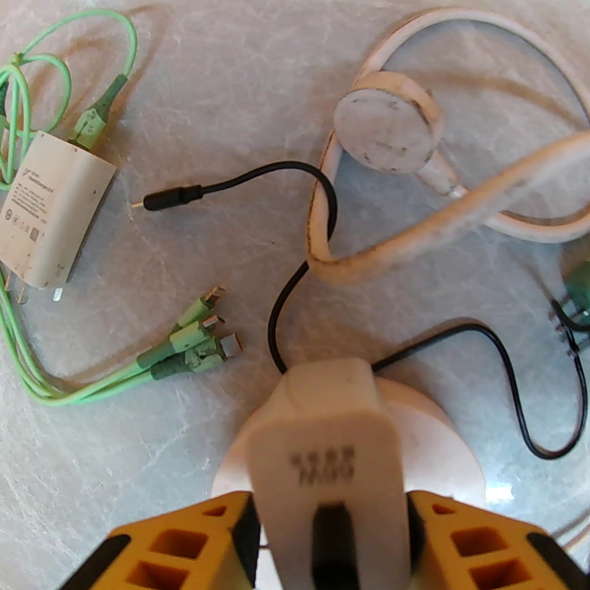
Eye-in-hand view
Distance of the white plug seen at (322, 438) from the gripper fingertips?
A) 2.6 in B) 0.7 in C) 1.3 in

C) 1.3 in

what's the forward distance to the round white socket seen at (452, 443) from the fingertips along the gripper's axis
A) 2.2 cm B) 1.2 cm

A) 2.2 cm

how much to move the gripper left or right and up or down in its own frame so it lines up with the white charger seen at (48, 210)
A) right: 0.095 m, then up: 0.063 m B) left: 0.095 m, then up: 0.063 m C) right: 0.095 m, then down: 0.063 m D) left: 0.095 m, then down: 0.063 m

B) left: 0.095 m, then up: 0.063 m

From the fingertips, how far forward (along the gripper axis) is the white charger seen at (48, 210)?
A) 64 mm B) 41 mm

A) 64 mm

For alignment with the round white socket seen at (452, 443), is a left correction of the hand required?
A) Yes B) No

B) No

